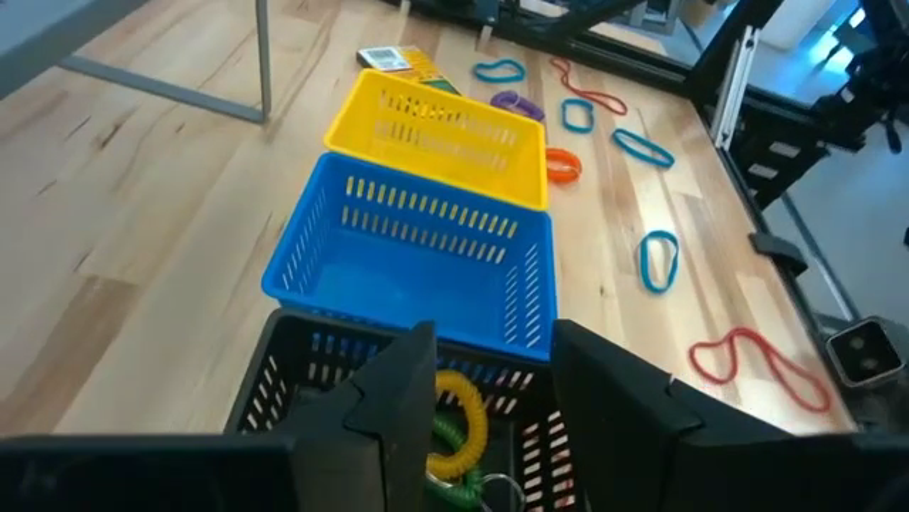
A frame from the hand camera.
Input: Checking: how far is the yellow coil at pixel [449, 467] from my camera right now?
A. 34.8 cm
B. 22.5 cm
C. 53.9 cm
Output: B.
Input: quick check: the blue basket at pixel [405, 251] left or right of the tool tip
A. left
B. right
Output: A.
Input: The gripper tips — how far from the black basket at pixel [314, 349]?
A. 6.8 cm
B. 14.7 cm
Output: B.
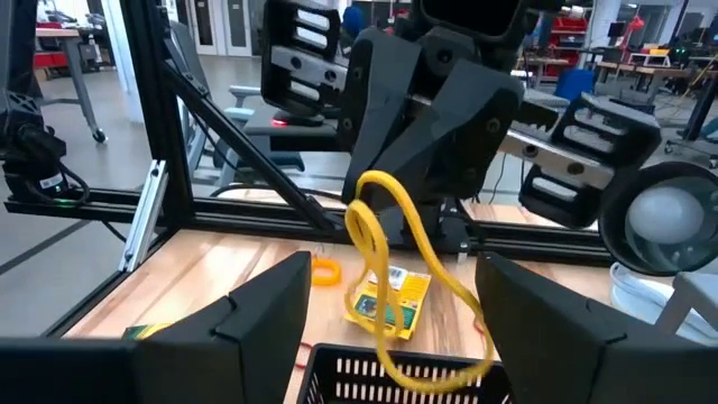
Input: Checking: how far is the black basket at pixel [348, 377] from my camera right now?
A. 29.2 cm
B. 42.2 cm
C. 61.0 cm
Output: A.
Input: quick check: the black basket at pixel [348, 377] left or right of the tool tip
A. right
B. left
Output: B.
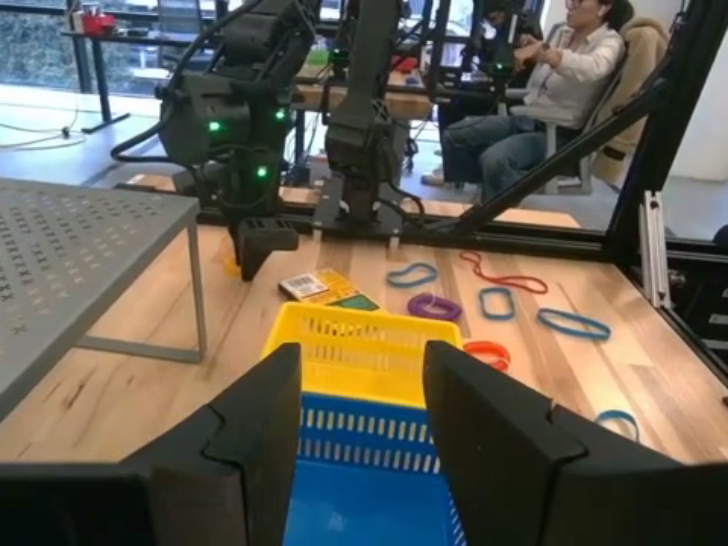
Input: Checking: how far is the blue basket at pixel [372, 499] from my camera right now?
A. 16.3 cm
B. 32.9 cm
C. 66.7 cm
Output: B.
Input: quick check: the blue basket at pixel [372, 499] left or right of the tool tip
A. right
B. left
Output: A.
